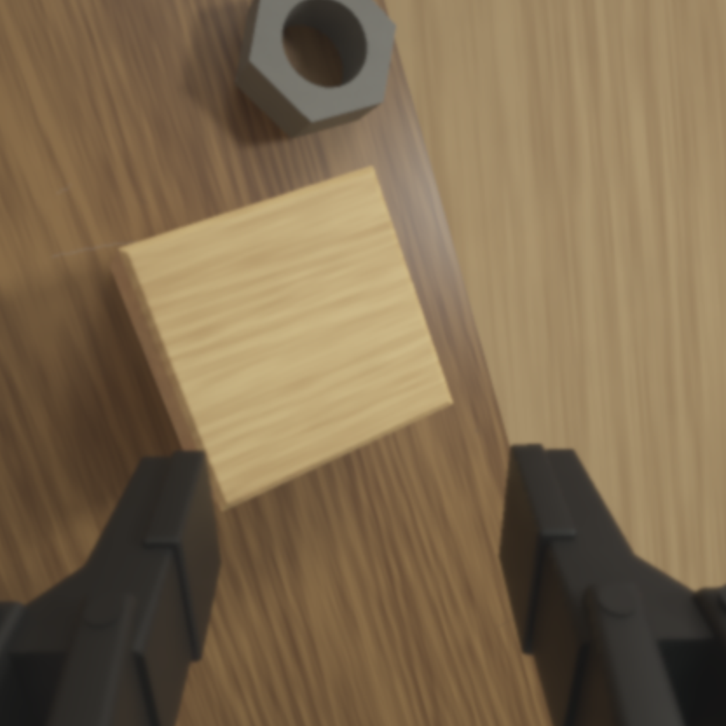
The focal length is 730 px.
<question>Which is closer: the block @ (283, 332), pixel (648, 487)?
[A] the block @ (283, 332) [B] pixel (648, 487)</question>
<answer>A</answer>
<question>Pixel (173, 299) vs pixel (377, 124), which is nearer the lens?
[A] pixel (377, 124) [B] pixel (173, 299)</question>
<answer>B</answer>
<question>Could you tell me how far apart pixel (82, 44) and the block @ (283, 332) really are?
[A] 19.2 cm [B] 10.4 cm</question>
<answer>B</answer>
